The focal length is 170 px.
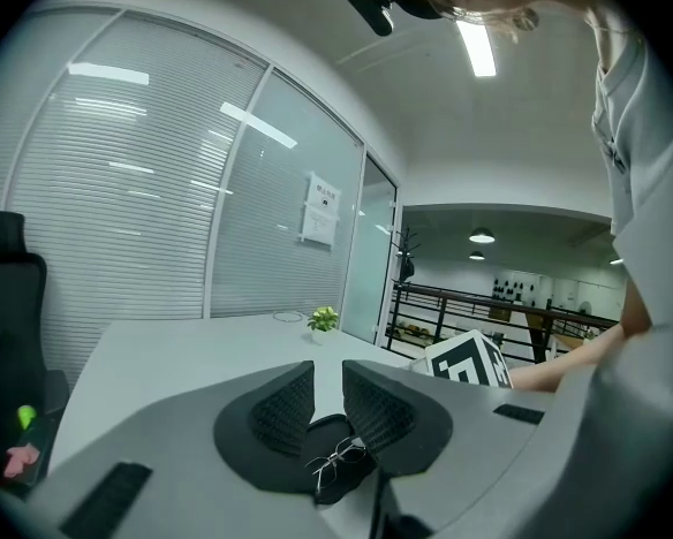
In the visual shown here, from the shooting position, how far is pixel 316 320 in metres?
0.672

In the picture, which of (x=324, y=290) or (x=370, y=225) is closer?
(x=324, y=290)

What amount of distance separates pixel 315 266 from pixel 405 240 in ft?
4.458

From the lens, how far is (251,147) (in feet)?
2.516

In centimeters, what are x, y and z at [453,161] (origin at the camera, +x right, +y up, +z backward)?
(160.1, 147.4, -194.0)

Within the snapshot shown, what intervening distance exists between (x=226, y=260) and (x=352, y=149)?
1378 mm

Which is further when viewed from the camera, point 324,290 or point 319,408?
point 324,290

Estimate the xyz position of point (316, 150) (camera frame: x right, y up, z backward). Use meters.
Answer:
(-0.132, 0.843, -1.091)

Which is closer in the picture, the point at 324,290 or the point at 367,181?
the point at 324,290

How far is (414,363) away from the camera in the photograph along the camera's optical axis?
0.562 feet

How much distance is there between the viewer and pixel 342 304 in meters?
1.494

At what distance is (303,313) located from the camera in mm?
1183

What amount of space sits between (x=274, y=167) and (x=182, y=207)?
0.544 m

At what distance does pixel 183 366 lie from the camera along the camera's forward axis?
328mm

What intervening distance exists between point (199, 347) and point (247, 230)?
1.957 feet

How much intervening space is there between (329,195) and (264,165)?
1.686 feet

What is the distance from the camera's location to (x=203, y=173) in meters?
0.614

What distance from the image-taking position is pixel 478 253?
289.1 centimetres

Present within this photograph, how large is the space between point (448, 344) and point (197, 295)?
0.911m

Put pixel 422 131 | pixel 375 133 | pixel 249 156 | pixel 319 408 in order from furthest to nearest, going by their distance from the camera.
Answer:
pixel 422 131 > pixel 375 133 > pixel 249 156 > pixel 319 408

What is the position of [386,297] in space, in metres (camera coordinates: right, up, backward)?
(0.655, -0.365, -2.209)

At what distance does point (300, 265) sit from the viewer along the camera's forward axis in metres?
1.113

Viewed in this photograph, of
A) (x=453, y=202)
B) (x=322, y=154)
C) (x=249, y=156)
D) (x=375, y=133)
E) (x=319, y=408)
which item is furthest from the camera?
(x=453, y=202)
